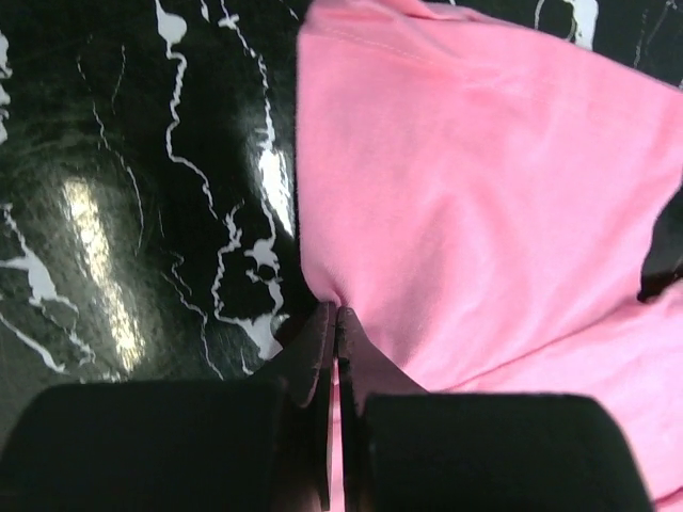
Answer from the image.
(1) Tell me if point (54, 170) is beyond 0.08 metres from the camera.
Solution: yes
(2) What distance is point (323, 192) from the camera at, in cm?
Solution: 13.8 centimetres
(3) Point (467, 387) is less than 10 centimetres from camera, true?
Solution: no
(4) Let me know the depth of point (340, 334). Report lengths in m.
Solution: 0.110 metres
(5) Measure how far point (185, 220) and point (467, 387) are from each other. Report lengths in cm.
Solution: 14.4 centimetres
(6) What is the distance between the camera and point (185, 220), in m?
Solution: 0.126 metres
